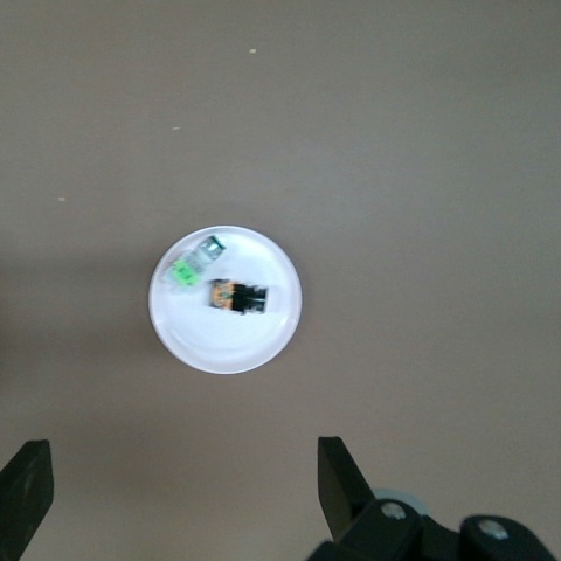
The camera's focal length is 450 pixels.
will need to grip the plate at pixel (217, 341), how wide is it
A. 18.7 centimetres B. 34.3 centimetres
A. 18.7 centimetres
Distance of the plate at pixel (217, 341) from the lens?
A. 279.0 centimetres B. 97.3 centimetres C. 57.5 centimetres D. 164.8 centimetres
C. 57.5 centimetres
